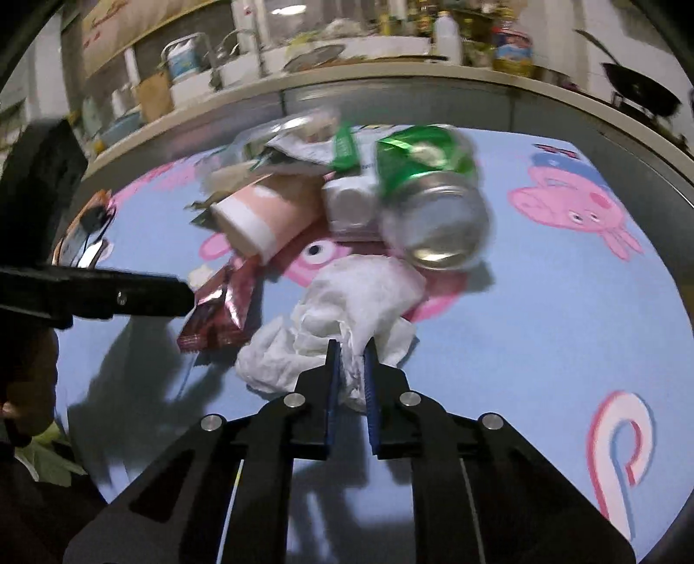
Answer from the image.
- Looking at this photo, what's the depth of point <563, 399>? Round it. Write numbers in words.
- ten centimetres
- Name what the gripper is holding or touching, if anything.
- A crumpled white tissue.
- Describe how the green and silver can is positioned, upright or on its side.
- The green and silver can is lying on its side with one end facing the camera.
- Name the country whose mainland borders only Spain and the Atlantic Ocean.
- That country is Portugal.
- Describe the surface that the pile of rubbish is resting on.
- It is resting on a light blue surface printed with pink cartoon pigs.
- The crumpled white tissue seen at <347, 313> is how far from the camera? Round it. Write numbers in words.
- thirteen centimetres
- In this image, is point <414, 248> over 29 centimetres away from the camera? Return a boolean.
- false
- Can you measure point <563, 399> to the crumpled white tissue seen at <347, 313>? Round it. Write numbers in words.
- thirteen centimetres
